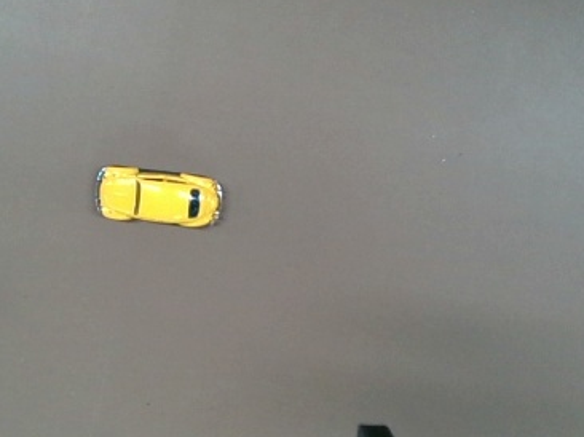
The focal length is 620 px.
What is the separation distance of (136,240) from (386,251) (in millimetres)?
232

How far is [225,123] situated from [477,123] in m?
0.226

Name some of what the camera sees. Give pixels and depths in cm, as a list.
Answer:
- car (161, 195): 52.2 cm

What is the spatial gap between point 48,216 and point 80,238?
0.118 feet

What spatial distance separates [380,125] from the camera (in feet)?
1.856

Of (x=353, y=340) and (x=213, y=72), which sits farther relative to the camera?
(x=353, y=340)

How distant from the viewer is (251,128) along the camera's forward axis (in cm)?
55.7

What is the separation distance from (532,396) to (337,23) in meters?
0.396

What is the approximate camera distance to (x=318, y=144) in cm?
56.4

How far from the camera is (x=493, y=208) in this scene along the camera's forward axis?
58.6 cm

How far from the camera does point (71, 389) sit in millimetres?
579

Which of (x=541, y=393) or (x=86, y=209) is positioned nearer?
(x=86, y=209)

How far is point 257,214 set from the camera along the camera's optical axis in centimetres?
56.9

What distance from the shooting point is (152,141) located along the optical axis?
55.0cm

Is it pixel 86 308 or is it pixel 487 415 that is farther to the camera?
pixel 487 415

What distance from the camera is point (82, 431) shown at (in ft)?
1.924

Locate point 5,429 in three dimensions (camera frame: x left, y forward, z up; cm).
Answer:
(28.2, 57.9, -20.9)

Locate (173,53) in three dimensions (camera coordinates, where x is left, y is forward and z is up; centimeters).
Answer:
(10.6, 54.0, 14.7)
